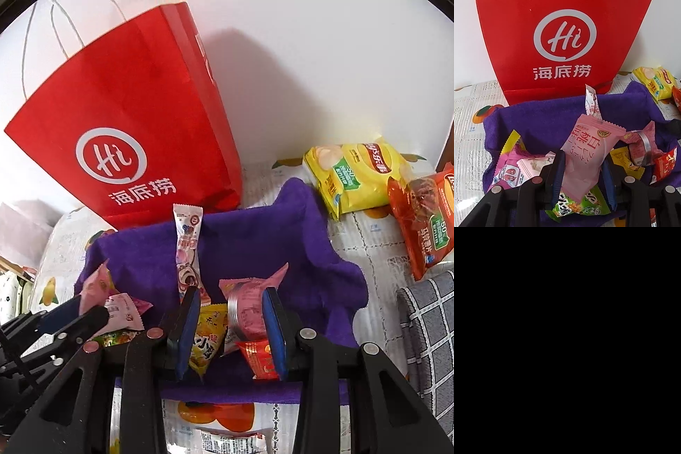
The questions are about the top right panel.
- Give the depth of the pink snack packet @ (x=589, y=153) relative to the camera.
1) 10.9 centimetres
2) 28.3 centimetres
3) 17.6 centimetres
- 1
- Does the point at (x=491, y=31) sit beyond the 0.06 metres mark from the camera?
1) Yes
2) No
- 1
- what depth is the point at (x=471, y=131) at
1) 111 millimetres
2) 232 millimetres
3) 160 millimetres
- 2
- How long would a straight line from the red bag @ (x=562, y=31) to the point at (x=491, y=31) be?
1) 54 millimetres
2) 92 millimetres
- 2
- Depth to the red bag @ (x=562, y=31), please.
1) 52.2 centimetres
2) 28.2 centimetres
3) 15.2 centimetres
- 3
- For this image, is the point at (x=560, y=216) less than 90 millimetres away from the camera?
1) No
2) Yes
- 1
